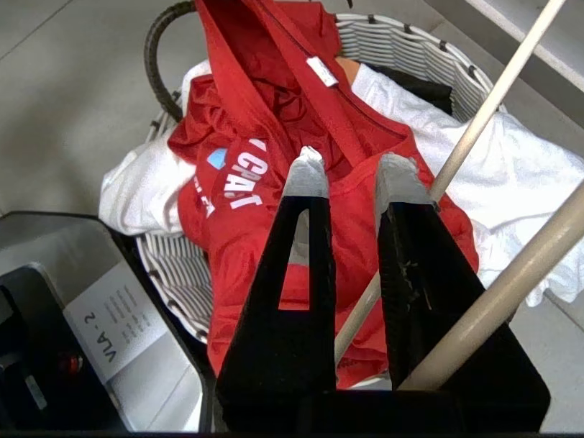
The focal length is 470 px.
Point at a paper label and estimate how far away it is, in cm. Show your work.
Pixel: (116, 323)
Endpoints: (90, 286), (136, 356)
Size in the image = √((136 - 90)² + (356 - 286)²) = 84 px
True size ≈ 9.8 cm
Distance = focal length · true size / size in the image = 470 · 9.8 / 84 = 54.8 cm
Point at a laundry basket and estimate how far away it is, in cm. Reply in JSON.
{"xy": [385, 42], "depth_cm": 48.7}
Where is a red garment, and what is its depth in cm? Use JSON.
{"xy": [267, 111], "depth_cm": 39.0}
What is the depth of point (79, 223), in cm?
56.7
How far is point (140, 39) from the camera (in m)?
0.907
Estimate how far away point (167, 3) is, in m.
0.912
